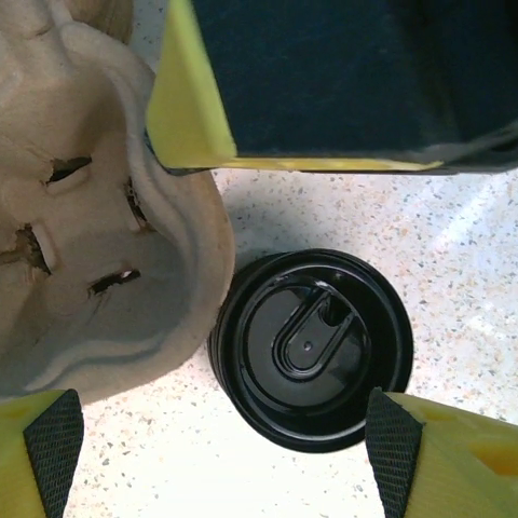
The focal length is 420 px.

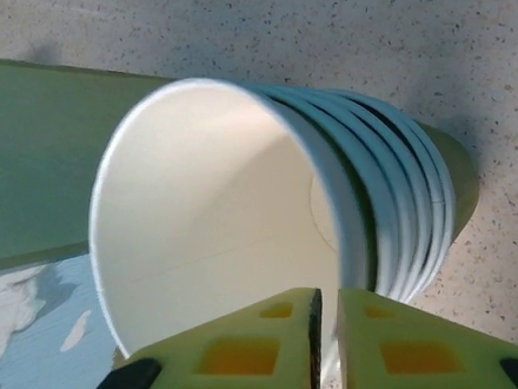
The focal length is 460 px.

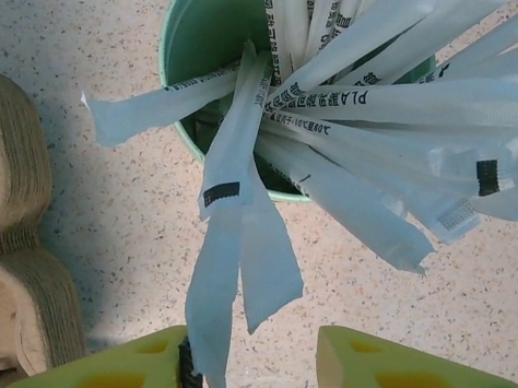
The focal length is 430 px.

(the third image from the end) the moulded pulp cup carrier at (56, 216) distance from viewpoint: 163 millimeters.
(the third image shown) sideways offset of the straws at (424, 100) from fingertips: Right: 51 millimeters.
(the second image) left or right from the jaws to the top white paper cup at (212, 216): Left.
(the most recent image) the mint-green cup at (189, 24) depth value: 177 millimeters.
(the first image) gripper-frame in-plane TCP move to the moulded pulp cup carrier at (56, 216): Left: 65 millimeters, up: 13 millimeters.
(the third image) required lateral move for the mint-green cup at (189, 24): Left.
